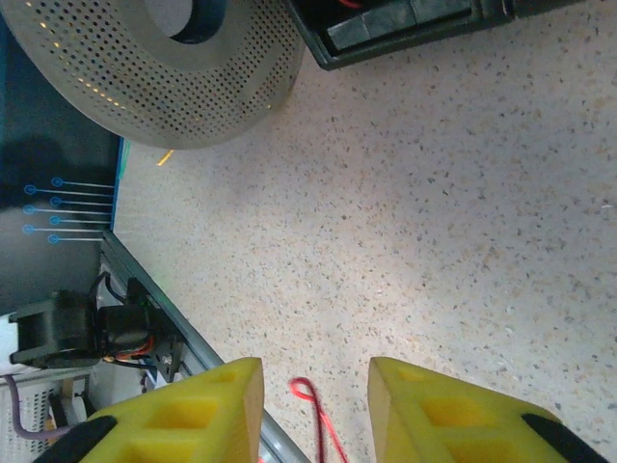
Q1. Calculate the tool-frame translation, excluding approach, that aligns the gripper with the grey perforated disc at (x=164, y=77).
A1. left 10.0 cm and up 5.6 cm

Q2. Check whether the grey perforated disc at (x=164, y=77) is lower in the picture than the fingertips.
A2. no

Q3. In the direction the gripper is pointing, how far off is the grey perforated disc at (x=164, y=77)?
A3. 20.4 cm

